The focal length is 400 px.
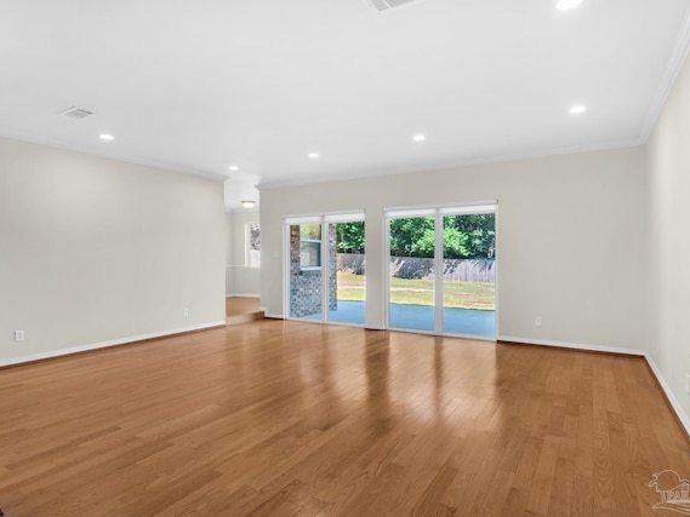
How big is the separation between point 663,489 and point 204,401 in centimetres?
325

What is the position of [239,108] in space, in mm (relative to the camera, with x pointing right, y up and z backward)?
(-1047, 1490, -3933)

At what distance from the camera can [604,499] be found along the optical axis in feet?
6.86

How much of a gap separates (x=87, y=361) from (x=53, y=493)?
10.5 feet

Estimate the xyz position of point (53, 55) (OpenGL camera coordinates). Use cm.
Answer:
(-212, 148, -287)

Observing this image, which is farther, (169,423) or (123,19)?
(169,423)

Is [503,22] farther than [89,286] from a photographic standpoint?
No

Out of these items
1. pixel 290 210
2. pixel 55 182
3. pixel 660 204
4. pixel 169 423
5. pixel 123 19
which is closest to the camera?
pixel 123 19

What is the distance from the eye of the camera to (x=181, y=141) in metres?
5.00

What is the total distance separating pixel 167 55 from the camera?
2884mm

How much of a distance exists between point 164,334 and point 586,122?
641cm

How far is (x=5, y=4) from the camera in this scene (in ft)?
7.55

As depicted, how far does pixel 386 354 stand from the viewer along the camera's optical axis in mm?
5225

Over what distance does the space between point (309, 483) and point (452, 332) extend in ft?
14.9

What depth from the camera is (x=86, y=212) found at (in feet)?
17.3

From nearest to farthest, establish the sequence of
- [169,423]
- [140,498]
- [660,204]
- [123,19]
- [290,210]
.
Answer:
[140,498] → [123,19] → [169,423] → [660,204] → [290,210]

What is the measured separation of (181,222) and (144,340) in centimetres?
195

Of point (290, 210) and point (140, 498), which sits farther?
point (290, 210)

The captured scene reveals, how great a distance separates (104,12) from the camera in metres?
2.38

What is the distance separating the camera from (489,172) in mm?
6003

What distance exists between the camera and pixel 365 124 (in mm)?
4446

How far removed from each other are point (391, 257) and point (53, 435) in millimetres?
5169

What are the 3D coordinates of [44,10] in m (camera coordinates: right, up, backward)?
(-1.80, 1.49, -2.36)
